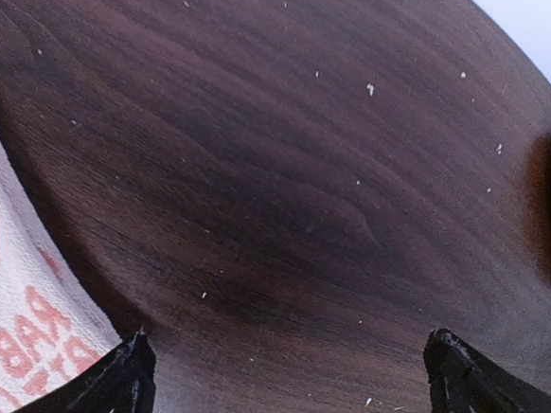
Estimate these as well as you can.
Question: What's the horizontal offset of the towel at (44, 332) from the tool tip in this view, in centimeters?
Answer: Left by 9.3 centimetres

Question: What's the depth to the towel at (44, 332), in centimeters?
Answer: 8.9 centimetres

